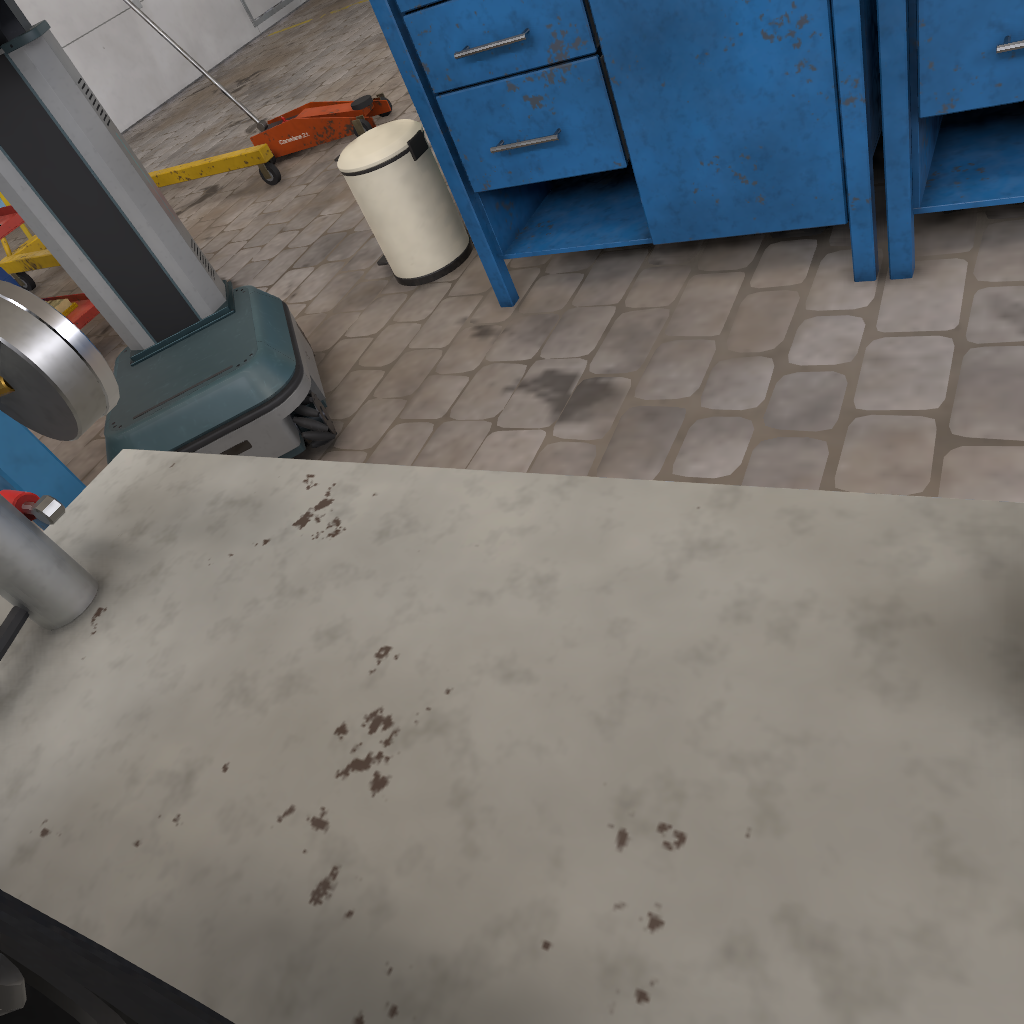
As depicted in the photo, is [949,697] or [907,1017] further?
[949,697]

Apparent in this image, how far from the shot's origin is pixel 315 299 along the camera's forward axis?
247.5 centimetres

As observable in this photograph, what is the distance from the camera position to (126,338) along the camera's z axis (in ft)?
6.298

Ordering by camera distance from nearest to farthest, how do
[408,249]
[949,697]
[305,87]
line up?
[949,697]
[408,249]
[305,87]

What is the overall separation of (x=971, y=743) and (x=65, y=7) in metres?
7.091

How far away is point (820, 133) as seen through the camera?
4.568 feet

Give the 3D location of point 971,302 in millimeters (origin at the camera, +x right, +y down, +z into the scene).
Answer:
(817, -372, 1413)

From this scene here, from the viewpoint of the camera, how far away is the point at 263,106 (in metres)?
4.789

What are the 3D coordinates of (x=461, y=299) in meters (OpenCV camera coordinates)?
(-0.135, -0.567, 2.120)

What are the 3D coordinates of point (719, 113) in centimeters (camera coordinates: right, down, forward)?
(37.6, -72.1, 143.8)

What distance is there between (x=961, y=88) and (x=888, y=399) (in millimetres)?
495

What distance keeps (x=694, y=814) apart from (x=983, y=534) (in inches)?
5.90

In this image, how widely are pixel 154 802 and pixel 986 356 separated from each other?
54.90 inches

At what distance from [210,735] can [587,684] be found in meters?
0.180

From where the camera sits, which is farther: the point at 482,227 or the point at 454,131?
the point at 482,227

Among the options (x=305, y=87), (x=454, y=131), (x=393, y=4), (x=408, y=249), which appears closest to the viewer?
(x=393, y=4)

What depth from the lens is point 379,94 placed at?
3.602 meters

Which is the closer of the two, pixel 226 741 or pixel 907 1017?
pixel 907 1017

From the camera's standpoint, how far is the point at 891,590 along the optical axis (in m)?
0.292

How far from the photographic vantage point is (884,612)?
0.287 m

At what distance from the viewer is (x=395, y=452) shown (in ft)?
5.690

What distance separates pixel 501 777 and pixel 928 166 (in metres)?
1.613

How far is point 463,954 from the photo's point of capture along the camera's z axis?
25.8cm
